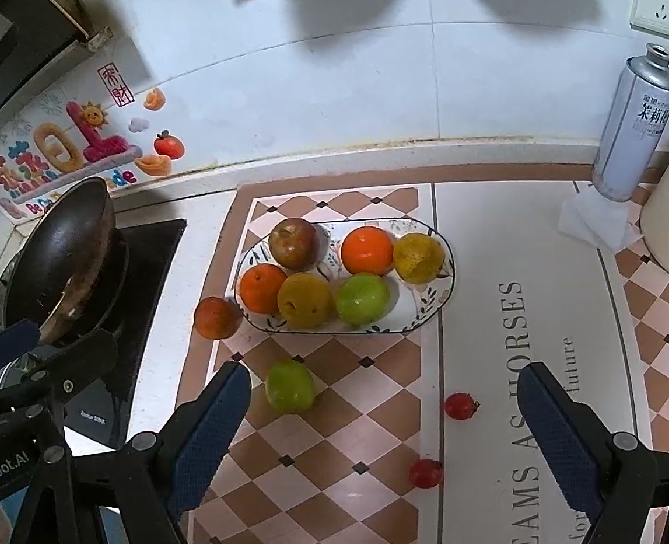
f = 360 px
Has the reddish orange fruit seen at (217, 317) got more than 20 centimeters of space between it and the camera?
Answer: Yes.
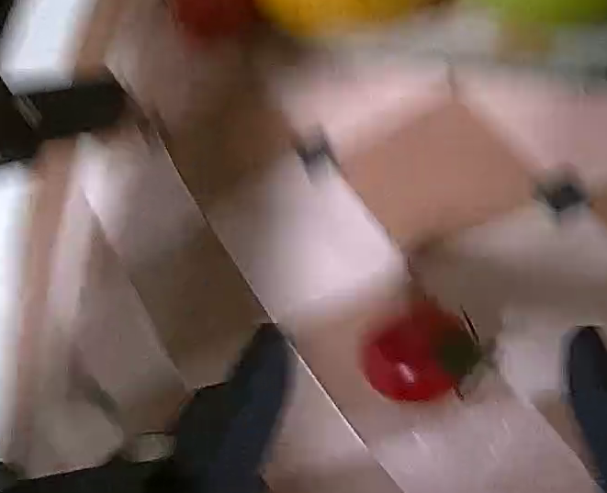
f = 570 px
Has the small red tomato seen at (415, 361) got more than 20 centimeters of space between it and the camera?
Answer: No.
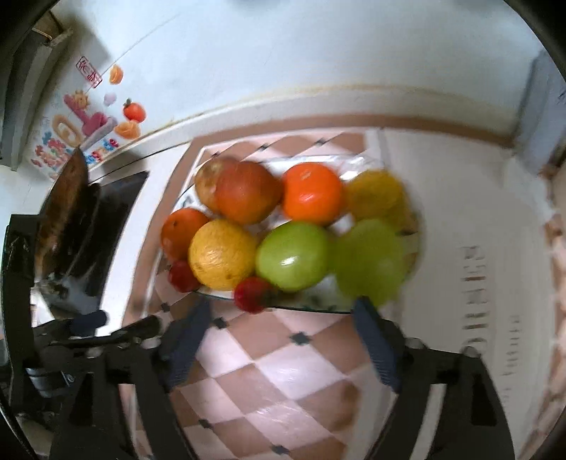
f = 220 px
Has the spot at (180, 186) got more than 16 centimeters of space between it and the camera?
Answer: Yes.
